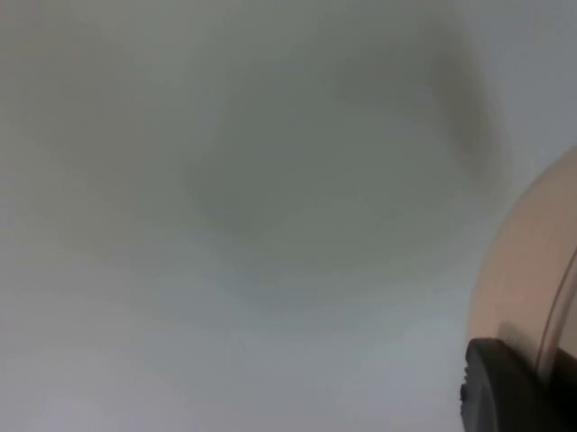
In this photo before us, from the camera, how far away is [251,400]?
0.285 meters

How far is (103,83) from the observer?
260mm

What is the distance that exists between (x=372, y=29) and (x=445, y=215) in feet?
0.325

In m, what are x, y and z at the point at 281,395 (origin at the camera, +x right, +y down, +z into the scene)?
(-0.005, 0.088, 0.286)

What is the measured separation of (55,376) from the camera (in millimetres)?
273

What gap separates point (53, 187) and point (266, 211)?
0.101 metres

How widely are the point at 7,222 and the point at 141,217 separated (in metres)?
0.061

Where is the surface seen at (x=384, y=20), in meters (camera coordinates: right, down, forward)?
(0.045, -0.099, 0.269)

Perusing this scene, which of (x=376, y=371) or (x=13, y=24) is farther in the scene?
(x=376, y=371)

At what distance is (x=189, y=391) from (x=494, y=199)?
0.601 feet

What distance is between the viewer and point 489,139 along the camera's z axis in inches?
11.05

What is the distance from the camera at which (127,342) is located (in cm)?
27.5

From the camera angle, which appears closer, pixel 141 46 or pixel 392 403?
pixel 141 46

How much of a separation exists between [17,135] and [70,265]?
65 millimetres

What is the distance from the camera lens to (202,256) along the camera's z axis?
0.274 m

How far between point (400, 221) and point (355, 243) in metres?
0.025

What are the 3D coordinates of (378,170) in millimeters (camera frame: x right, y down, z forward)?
(43, -28, 277)

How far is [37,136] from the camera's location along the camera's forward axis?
0.260m

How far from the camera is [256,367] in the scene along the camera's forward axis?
28.3cm

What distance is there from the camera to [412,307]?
0.288m

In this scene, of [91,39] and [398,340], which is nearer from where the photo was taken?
[91,39]
